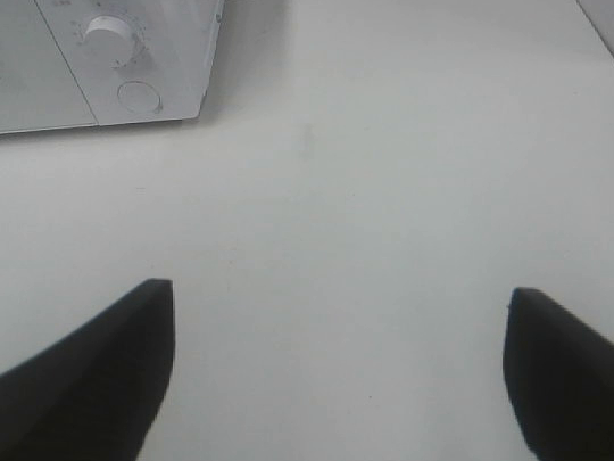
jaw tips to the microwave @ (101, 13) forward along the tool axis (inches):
14
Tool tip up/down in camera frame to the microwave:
up
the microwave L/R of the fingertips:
left
